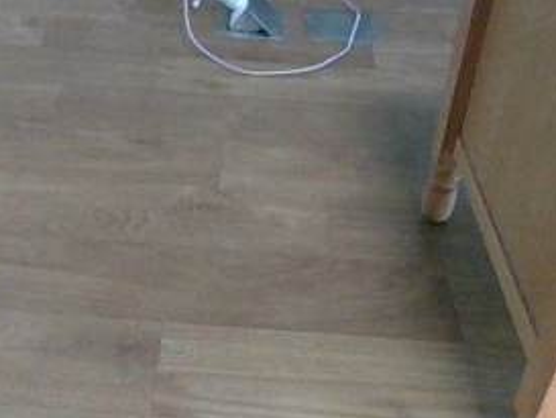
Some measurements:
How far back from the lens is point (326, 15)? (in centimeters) 148.1 cm.
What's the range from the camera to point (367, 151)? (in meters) 1.131 m.
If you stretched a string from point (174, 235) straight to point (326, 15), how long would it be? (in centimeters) 68.5 cm.
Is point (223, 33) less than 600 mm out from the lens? No.
